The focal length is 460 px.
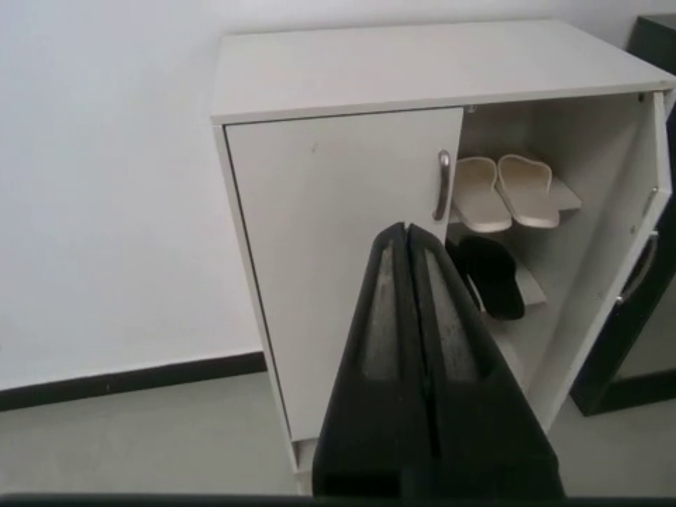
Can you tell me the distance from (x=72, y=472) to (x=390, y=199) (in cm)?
102.1

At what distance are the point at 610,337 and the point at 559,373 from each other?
199 millimetres

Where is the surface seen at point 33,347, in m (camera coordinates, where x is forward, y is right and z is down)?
(1.101, -0.703, 0.218)

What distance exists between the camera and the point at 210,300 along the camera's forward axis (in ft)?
3.58

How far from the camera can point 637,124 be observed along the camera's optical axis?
2.095ft

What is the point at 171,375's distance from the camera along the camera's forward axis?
1224mm

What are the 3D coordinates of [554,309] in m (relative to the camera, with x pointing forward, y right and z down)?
(0.916, 0.449, 0.115)

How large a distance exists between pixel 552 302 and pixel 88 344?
106.4 cm

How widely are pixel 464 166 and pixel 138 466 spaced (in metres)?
1.00

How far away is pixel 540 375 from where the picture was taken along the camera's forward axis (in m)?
1.00

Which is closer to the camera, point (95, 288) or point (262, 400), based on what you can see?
point (95, 288)

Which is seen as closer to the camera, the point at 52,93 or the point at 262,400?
the point at 52,93

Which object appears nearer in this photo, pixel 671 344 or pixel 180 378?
pixel 671 344

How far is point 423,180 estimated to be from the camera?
1.988 ft

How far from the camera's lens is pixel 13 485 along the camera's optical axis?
3.390 ft

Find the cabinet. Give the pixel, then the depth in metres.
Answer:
(328, 183), 0.586 metres

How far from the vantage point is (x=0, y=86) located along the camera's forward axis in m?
0.73

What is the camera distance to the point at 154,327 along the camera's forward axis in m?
1.12
